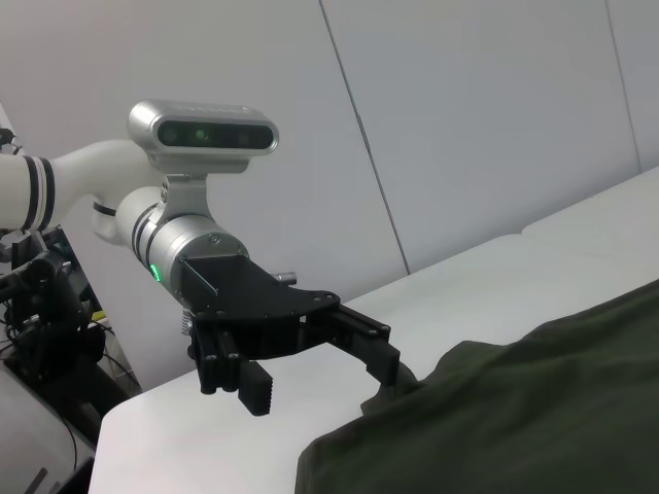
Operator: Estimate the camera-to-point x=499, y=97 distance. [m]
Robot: 0.868
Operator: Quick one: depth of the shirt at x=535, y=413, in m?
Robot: 0.473
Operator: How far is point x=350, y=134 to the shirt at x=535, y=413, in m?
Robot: 0.477
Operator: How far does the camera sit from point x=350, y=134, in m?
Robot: 0.838
